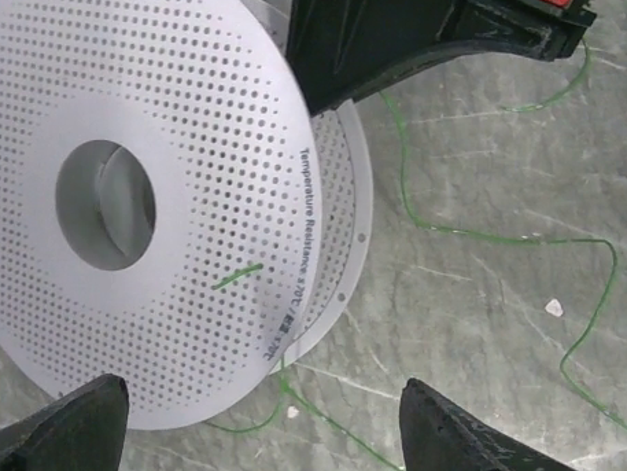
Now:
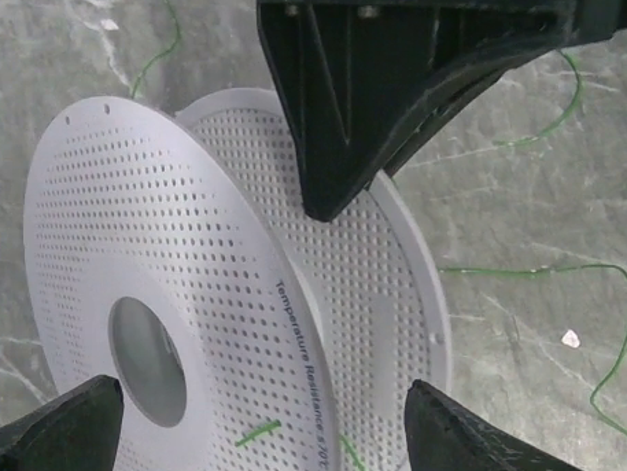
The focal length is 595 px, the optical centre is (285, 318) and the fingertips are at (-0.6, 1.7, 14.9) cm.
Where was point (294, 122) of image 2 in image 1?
[300, 26]
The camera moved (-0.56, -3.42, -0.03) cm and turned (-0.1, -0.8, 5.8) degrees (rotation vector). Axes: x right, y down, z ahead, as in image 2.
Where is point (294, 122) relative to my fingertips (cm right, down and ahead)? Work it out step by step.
Same point in image 1: (300, 26)
Lens distortion: small
Corrected for the turn = (300, 26) rotated by (0.1, 0.8, -5.8) degrees = (279, 24)
Parallax in y = 24 − 122 = -98 px
Pixels from centre = 24 − 318 = -294 px
Depth = (focal length × move down − pixels from centre × move ahead) / parallax = (595 × (-3.42) − (-294) × (-0.03)) / (-98) = (-2034.9 − 8.82) / (-98) = -2043.72 / (-98) = 20.9 cm
Right of the camera = (x − centre x) × depth / focal length = (294 − 285) × 20.9 / 595 = 0.3 cm
Down from the camera = (y − centre y) × depth / focal length = (122 − 318) × 20.9 / 595 = -6.9 cm
Offset = (right, down, depth) − fingertips = (0.3, -6.9, 20.9) − (-0.6, 1.7, 14.9) = (0.9, -8.6, 6.0) cm
If I closed now, would that point be between the fingertips? no
